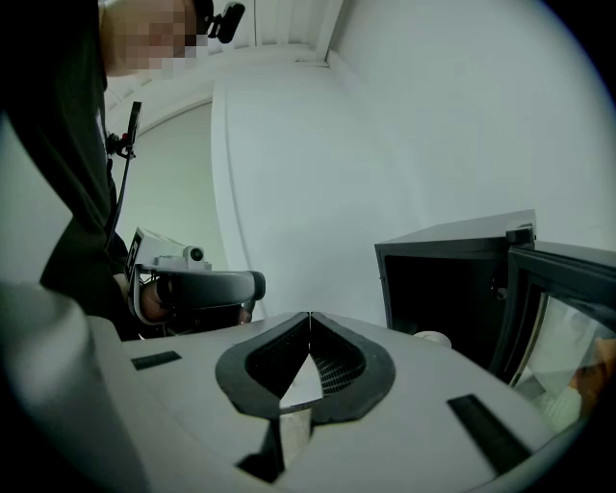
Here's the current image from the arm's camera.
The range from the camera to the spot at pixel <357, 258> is 29.6 in.
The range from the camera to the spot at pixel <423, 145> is 20.6 in.
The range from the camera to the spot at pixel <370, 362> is 1.9 in.
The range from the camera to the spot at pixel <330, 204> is 29.2 in.
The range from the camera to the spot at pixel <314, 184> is 28.9 in.
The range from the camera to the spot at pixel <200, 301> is 3.4 in.
